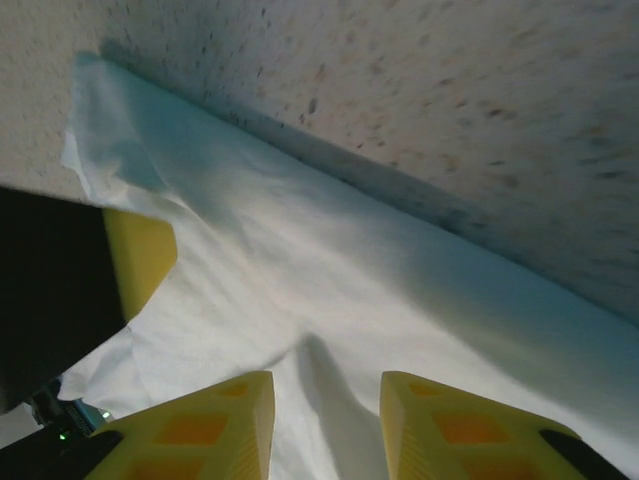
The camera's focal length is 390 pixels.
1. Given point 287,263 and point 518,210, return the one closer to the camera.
point 518,210
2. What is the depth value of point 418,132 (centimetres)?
11.7
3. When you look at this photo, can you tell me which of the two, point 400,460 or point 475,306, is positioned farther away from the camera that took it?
point 475,306
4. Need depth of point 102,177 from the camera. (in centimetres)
20.0
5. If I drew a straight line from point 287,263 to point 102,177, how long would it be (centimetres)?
12.4
